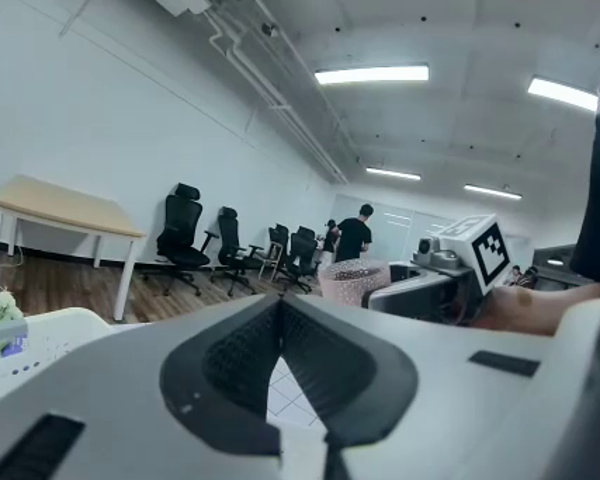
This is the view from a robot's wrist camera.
> How much is the distance from the point at (x=353, y=167) to the point at (x=458, y=157)? Answer in feet.
9.4 ft.
> How far from the camera would you say the point at (x=177, y=10) is? Answer in feet.
3.7 ft.
> I want the one farther from the camera, the point at (x=301, y=267) or the point at (x=353, y=167).
The point at (x=353, y=167).
> Distance, the point at (x=298, y=97) to the point at (x=167, y=143)? Answer in feet.
8.3 ft.
> Estimate, in the real 3D scene, the distance from the point at (x=177, y=10) to the point at (x=301, y=267). Answer in feet.
12.9 ft.
> Can you tell me whether the point at (x=458, y=157) or the point at (x=160, y=267) is closer to the camera?
The point at (x=160, y=267).
